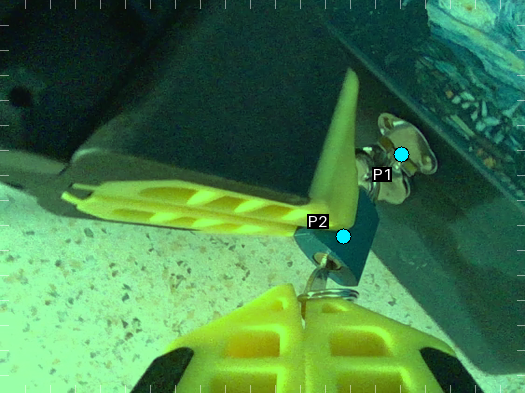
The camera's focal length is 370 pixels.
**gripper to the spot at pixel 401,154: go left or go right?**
right

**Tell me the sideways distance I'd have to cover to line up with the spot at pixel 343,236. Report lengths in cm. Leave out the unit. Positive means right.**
+1.0

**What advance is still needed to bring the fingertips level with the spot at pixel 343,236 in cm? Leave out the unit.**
0.8

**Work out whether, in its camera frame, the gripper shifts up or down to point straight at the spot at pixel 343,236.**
up

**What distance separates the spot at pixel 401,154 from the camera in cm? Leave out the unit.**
10.9

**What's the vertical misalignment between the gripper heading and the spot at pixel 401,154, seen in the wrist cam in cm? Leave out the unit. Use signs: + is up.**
+2.9

